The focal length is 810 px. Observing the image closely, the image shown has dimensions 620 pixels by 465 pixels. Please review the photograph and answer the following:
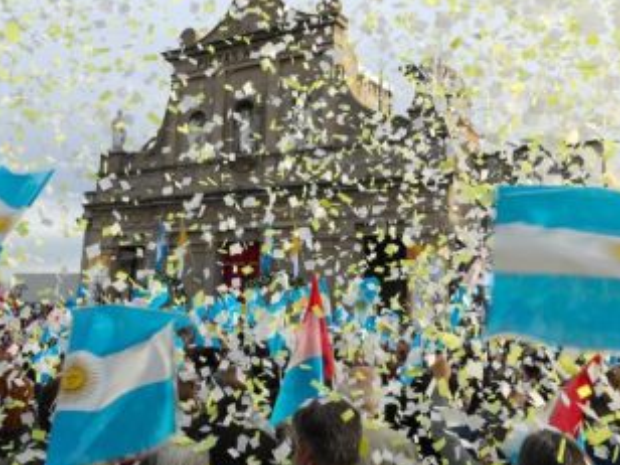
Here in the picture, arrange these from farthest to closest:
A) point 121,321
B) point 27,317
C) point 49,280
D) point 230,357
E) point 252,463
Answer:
point 49,280 → point 27,317 → point 230,357 → point 252,463 → point 121,321

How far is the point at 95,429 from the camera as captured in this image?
13.9 feet

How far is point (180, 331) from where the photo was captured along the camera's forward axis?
506 inches

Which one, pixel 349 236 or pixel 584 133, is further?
pixel 349 236

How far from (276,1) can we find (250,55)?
3.14 meters

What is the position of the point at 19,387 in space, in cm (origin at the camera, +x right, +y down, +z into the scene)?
(-249, 130, 704)

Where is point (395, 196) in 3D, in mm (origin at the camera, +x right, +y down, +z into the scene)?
(2795, -1247, 26565)

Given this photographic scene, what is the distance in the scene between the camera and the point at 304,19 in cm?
2576

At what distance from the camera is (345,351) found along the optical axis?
10762mm

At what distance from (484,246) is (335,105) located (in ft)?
46.0

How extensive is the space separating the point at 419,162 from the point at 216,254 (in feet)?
30.2

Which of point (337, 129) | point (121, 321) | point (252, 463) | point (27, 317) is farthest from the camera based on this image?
point (337, 129)

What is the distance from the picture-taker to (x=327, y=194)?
2809cm

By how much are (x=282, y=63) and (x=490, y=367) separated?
22.4m

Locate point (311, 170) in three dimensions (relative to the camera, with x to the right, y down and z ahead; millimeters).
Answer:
(20, -2240, 28207)

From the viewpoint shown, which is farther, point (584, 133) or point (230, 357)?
point (230, 357)

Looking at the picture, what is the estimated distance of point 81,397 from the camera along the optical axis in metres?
4.30

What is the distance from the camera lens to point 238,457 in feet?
18.5

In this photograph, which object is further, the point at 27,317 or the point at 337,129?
the point at 337,129

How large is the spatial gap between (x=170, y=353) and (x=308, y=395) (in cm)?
208

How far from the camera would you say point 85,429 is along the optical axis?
165 inches

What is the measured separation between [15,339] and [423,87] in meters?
7.50

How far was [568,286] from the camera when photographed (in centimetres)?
336
